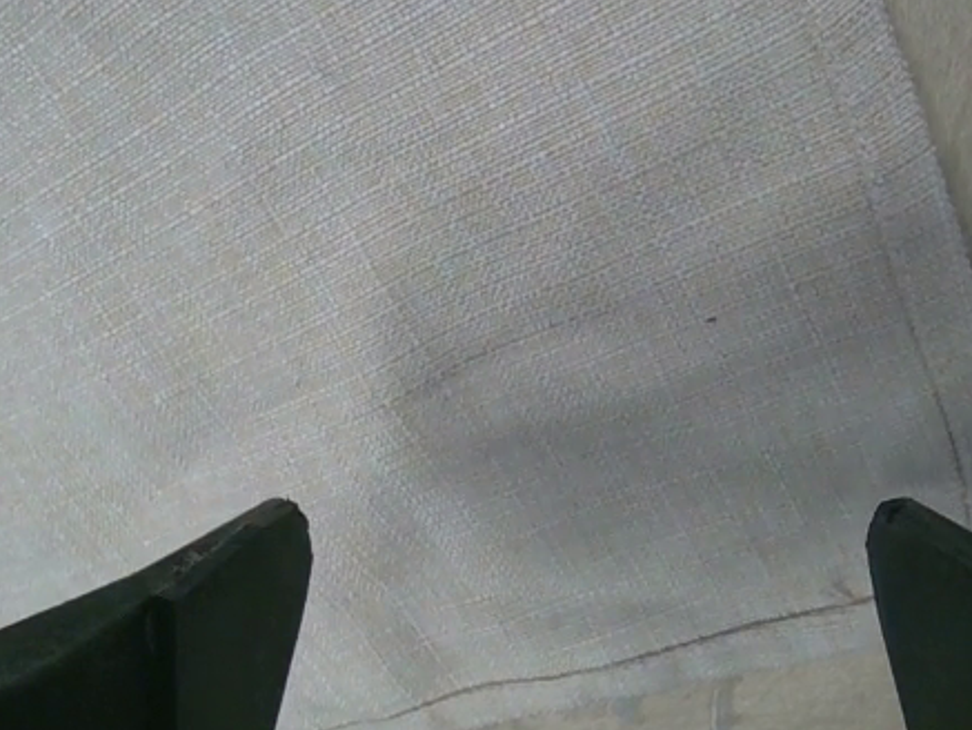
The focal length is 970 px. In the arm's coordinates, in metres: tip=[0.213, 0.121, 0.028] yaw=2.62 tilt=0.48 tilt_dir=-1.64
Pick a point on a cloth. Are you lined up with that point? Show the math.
Cloth: pixel (374, 194)
Going straight down, the gripper lands at: (616, 455)
Error right in the image ≈ -0.038 m
Error up in the image ≈ 0.044 m
Image right, in the arm's axes = (cos(yaw), sin(yaw)) = (cos(2.62), sin(2.62)) = (-0.867, 0.498)
Image up, in the arm's axes = (-sin(yaw), cos(yaw)) = (-0.498, -0.867)
Move = error right · image right + error up · image up = -0.038 · (-0.867, 0.498) + 0.044 · (-0.498, -0.867) = (0.011, -0.057) m
Target = tip + move = (0.213, 0.121) + (0.011, -0.057) = (0.224, 0.064) m
Distance to move = √(0.011² + (-0.057)²) = 0.058 m
Lined up (within 0.02 m)? 0.058 ≥ 0.02, so no
